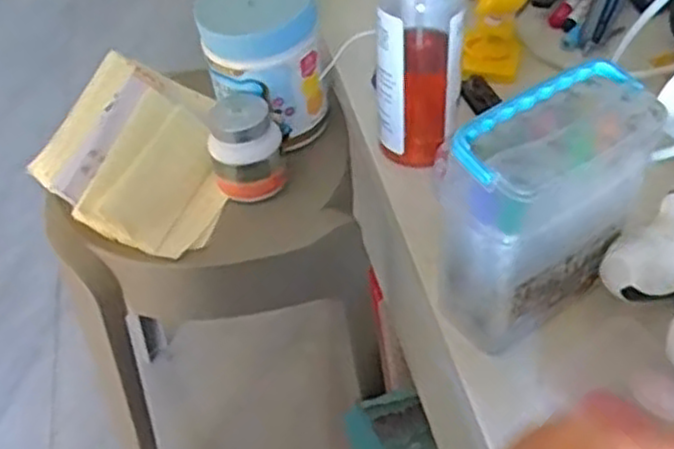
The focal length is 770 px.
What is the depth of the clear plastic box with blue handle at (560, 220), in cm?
40.9
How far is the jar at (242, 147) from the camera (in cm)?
61.4
